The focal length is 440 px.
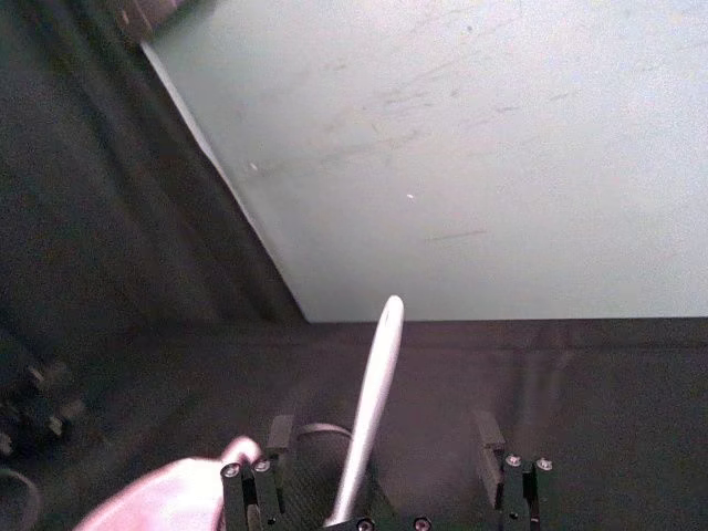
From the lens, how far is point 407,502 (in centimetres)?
31.5

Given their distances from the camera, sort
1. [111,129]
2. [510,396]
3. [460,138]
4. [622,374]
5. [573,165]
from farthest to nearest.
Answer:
[111,129]
[460,138]
[573,165]
[510,396]
[622,374]

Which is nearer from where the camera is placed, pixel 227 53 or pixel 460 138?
pixel 460 138

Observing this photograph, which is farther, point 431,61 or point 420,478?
point 431,61

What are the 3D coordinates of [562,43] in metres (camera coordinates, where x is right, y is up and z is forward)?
(0.257, 0.274, 0.532)

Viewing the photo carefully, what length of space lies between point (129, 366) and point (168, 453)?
30.8 cm

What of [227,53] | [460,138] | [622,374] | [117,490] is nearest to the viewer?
[622,374]

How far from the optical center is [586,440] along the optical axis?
290 mm

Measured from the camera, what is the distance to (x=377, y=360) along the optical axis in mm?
205

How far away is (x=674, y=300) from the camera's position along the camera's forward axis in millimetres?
645

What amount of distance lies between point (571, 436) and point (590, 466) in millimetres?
24

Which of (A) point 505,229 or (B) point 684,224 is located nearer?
(B) point 684,224

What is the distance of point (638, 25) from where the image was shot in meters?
0.488

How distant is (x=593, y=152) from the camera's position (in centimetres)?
58.3

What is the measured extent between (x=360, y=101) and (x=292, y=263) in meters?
0.441

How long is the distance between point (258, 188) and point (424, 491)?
75.4 centimetres

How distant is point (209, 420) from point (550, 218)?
555 millimetres

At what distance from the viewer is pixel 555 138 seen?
1.960 ft

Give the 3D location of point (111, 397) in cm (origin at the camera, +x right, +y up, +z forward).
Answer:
(-37.1, -20.2, 66.1)

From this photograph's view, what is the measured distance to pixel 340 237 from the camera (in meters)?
0.901

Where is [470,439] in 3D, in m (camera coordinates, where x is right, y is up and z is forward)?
(0.090, -0.133, 0.332)

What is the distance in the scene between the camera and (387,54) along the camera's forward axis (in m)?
0.644

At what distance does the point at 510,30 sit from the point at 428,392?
0.463 meters
